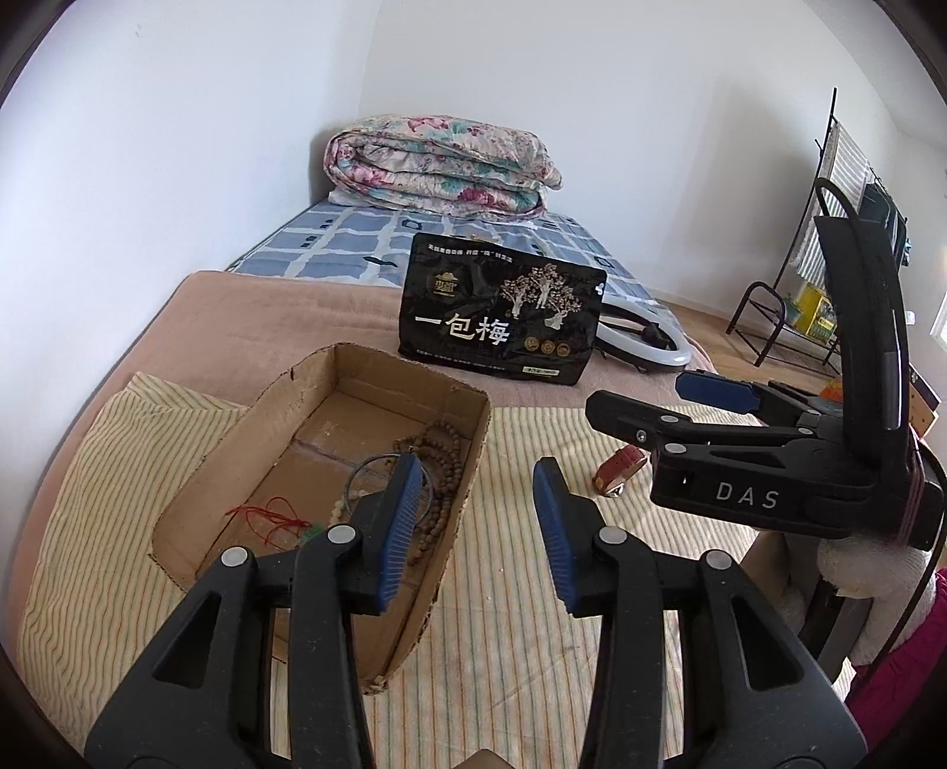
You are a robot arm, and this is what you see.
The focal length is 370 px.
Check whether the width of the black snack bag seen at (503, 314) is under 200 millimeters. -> yes
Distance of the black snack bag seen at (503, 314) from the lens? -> 42.6 centimeters
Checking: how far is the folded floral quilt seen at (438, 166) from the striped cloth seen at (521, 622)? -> 112.6 centimeters
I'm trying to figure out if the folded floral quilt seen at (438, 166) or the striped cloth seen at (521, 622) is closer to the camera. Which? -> the striped cloth
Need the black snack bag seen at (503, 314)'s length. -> 23.6 centimeters
